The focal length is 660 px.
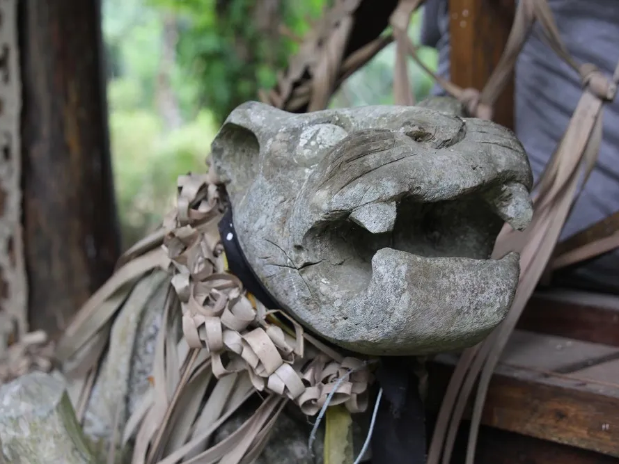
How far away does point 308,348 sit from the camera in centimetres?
59

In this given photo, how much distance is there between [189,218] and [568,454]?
0.44m

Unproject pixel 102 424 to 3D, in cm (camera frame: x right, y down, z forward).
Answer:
(-24, 22, 77)

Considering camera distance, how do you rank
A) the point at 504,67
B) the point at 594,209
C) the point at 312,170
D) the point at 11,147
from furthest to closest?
the point at 11,147, the point at 594,209, the point at 504,67, the point at 312,170

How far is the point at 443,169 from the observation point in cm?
50

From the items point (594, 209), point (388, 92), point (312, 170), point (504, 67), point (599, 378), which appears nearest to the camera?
point (312, 170)

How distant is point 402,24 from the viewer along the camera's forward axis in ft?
2.99

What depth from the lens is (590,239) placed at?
873 mm

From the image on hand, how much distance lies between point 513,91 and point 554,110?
0.48ft

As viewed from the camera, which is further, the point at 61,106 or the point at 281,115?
the point at 61,106

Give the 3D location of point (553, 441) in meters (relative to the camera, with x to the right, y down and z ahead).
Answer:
(0.24, 0.20, 0.64)

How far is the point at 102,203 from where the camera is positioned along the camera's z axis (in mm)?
1348

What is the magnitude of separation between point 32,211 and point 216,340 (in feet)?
2.75

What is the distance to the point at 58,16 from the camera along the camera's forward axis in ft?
4.10

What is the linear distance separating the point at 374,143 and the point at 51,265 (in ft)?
3.11

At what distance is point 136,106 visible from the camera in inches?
319

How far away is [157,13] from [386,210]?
8.36m

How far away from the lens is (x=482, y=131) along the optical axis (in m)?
0.56

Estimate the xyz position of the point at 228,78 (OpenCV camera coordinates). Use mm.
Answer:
(-409, -775, 3336)

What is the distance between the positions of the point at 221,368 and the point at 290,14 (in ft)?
10.2

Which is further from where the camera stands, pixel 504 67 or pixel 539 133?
pixel 539 133

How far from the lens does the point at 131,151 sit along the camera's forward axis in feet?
19.0

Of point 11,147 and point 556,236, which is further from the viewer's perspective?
point 11,147
